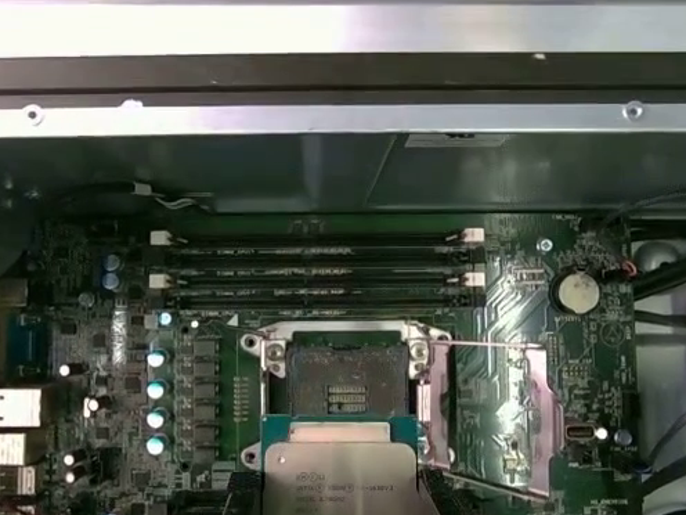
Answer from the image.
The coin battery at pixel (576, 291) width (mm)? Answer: 23 mm
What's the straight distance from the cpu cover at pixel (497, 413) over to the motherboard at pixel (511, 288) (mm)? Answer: 61 mm
